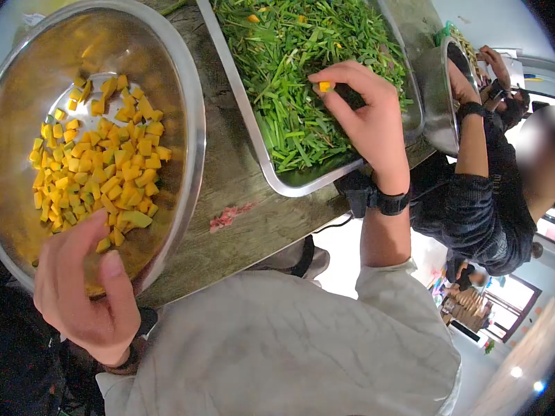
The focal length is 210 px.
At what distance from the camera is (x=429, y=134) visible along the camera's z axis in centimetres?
33.4

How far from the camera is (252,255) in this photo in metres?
0.295

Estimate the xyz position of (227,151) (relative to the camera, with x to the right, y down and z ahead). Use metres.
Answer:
(-0.060, -0.067, 0.246)

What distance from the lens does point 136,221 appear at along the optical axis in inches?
7.31

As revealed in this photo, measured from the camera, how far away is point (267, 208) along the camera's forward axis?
0.934 ft

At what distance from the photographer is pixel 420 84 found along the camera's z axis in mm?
281

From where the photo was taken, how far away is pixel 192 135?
0.130m

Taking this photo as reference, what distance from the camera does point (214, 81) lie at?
21.8 cm

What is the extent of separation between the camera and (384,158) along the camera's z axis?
21.9 cm

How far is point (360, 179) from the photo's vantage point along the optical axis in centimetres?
26.8
